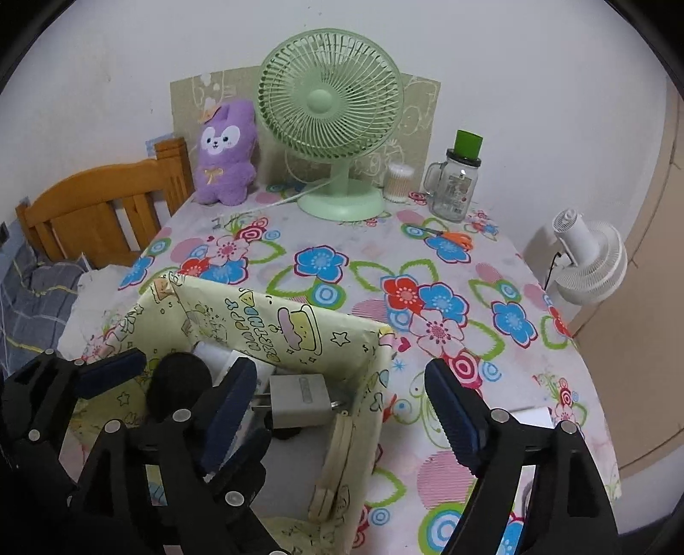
In reality, the cotton-swab tub at (398, 182) is 5.9 cm wide.
distance from the purple plush toy at (227, 154) to the white plug charger at (302, 401) is roughly 45.4 cm
